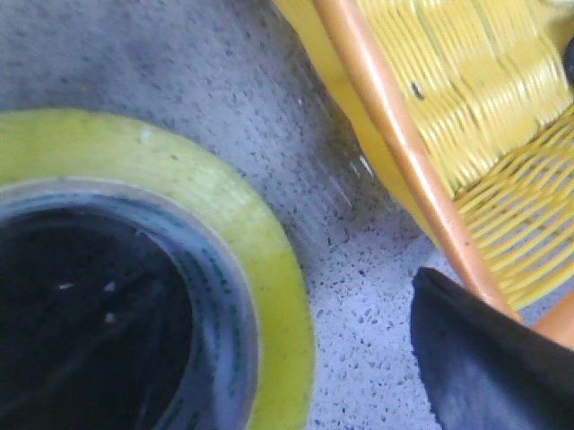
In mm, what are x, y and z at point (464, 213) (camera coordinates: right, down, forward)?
(80, 7, 201)

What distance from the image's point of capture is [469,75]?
0.752 feet

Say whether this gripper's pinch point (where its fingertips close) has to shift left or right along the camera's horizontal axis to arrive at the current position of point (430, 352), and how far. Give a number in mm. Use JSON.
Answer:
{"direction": "right", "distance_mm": 34}

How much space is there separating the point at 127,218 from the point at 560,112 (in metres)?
0.262

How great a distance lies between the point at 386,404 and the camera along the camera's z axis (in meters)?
0.180

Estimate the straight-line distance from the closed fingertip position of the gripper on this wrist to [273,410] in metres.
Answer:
0.021

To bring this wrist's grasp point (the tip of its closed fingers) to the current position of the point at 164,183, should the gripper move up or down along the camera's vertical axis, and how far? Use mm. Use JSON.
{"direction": "up", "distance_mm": 36}

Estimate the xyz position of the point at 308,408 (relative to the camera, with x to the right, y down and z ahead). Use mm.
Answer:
(6, 55, 115)

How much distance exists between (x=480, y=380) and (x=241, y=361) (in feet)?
0.189

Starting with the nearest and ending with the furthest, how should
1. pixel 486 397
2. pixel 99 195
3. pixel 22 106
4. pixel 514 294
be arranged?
1. pixel 486 397
2. pixel 99 195
3. pixel 22 106
4. pixel 514 294

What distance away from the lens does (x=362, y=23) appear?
0.395 ft

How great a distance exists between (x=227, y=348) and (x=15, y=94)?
0.095 metres

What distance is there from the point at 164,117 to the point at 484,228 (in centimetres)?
13.9

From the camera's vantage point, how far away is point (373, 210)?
0.621 ft

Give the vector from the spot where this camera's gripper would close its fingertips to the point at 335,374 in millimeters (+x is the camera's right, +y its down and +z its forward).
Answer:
(19, 35, 54)

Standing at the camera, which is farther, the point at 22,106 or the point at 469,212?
the point at 469,212

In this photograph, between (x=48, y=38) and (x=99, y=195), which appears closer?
(x=99, y=195)

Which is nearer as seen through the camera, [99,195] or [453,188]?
[99,195]

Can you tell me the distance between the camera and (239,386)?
11.4cm

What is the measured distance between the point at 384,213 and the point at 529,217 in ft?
0.209

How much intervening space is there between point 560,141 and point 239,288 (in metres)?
0.217

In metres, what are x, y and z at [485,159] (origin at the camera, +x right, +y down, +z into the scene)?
(0.100, -0.019, 0.225)

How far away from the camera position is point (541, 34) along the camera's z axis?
266 mm

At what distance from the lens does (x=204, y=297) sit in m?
0.131

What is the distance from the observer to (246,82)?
0.546 feet

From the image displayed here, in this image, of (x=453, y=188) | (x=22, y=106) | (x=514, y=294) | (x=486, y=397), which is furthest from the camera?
(x=453, y=188)

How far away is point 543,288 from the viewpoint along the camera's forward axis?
0.517 ft
